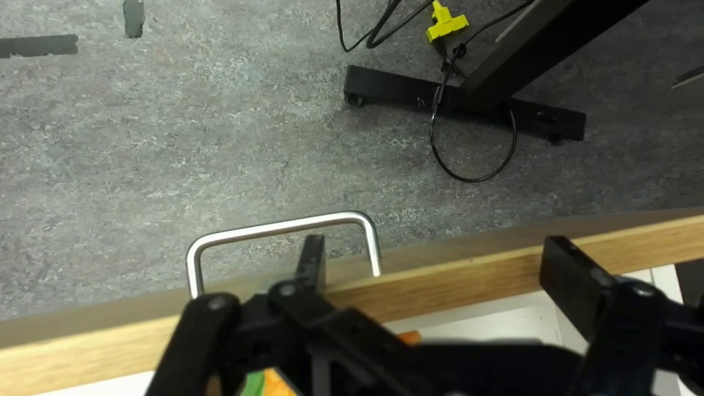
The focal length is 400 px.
| additional distance pixel (641,177) beyond pixel (54,363) (centimetres) | 91.9 |
| pixel (652,144) distance from lens (centimetres) | 105.4 |
| pixel (84,375) distance to camera (centimetres) | 13.0 |
| distance from camera to pixel (414,151) (centimetres) | 99.1 |
| pixel (84,116) z distance from camera (centimetres) | 93.0 |
